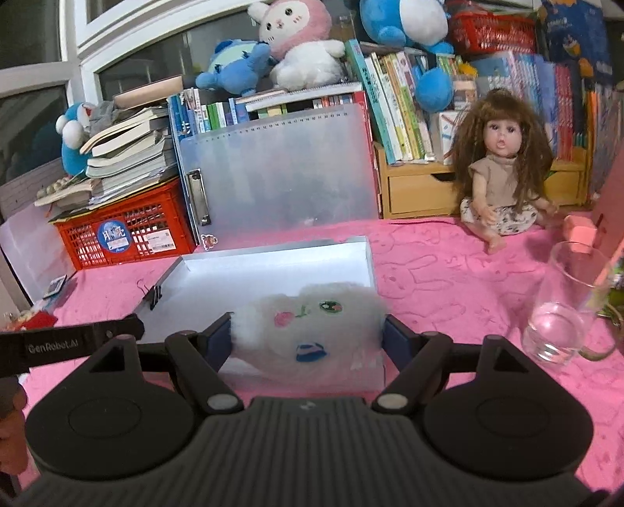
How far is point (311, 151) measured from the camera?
0.457 metres

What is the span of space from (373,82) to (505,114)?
0.782 ft

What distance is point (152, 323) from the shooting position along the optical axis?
0.337 meters

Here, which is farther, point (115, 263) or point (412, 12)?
point (115, 263)

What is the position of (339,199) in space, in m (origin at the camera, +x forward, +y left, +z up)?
(0.484, -0.051, 0.082)

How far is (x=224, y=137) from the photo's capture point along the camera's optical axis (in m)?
0.446

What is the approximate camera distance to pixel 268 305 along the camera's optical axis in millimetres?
130

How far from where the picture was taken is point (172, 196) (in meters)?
0.478

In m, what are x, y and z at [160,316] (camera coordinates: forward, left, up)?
(0.348, 0.201, -0.092)

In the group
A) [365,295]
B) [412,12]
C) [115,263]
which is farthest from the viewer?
[115,263]

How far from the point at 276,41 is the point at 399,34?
23.6cm

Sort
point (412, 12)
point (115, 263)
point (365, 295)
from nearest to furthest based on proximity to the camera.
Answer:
point (365, 295)
point (412, 12)
point (115, 263)

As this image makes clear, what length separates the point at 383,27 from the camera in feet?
1.295

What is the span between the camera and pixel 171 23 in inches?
19.54

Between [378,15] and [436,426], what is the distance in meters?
0.576

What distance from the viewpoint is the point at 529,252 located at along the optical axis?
335 mm

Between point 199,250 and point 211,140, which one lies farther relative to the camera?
point 199,250

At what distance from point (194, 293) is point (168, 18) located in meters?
0.673

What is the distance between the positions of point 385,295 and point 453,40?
1.800 feet

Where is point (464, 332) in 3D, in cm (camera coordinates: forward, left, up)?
(25.6, -15.7, -8.5)

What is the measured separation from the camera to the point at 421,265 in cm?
36.7

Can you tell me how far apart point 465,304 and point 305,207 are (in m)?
0.303

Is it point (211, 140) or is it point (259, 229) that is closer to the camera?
point (211, 140)
